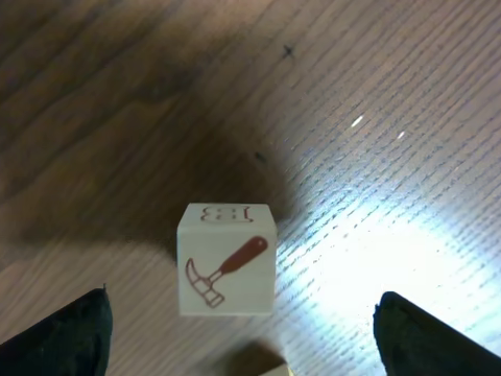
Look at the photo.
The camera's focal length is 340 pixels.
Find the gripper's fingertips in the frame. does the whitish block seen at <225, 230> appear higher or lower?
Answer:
Higher.
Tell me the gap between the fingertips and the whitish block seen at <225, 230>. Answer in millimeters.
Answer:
23 mm.
